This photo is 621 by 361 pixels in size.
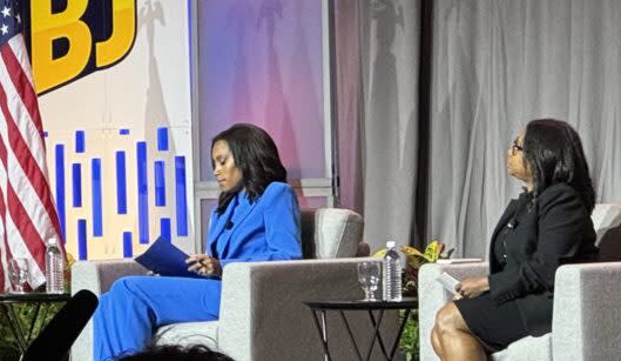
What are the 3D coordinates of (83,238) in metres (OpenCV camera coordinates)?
(-1.10, 0.28, 15.63)

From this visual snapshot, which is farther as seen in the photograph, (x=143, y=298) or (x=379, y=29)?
(x=379, y=29)

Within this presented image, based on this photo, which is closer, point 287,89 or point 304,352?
point 304,352

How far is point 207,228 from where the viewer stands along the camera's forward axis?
15203mm

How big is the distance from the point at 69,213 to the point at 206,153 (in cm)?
94

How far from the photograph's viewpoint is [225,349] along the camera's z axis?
11221 mm

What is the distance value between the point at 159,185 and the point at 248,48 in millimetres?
832

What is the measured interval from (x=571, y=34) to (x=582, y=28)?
0.07 m

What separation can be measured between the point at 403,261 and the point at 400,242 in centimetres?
193

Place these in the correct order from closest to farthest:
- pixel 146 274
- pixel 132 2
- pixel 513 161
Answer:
pixel 513 161 < pixel 146 274 < pixel 132 2

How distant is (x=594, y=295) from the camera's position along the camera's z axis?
9.78 meters

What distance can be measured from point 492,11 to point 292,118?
1.19m

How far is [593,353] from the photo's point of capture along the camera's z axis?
32.0 ft

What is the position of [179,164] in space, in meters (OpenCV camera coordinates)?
(-0.62, -0.08, 15.29)

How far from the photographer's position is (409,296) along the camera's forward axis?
13347 millimetres

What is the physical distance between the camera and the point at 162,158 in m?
15.3

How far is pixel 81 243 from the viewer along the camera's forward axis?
15.6 meters

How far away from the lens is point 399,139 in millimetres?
14175

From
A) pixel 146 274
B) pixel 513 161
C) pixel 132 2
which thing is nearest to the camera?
pixel 513 161

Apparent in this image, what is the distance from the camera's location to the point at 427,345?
35.3ft

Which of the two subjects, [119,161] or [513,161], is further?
[119,161]

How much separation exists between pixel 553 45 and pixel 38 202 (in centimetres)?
240

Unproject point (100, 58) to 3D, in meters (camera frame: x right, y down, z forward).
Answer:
(-1.02, -0.59, 15.57)
